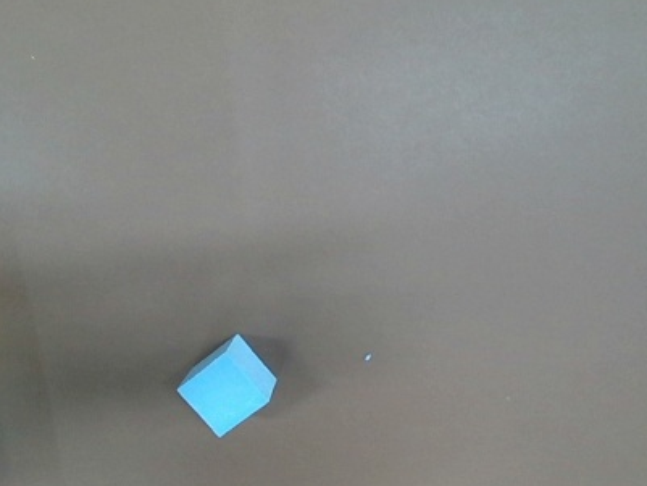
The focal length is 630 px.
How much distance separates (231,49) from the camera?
576 mm

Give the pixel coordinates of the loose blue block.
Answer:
(228,383)

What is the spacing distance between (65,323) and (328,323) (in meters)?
0.258

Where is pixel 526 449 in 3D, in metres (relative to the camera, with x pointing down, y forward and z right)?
(0.210, 0.610, 0.207)

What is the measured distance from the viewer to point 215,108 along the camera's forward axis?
583 millimetres

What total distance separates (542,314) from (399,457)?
20.4cm

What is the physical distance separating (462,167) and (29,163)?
0.401 metres

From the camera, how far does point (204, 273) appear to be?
60.4 centimetres

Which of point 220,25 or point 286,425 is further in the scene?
point 286,425

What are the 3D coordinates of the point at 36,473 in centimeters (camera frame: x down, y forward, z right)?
(24.1, 64.1, -29.9)

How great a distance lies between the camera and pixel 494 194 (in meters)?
0.579

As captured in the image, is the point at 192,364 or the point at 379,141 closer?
the point at 379,141

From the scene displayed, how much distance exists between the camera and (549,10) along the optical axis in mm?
556

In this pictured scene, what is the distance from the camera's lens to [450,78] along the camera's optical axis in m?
0.568

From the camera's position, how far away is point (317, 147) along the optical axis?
0.582m

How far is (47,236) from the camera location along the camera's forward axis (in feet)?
1.993

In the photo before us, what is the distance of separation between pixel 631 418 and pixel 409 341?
24.0cm

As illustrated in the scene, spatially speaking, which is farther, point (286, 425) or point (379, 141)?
point (286, 425)
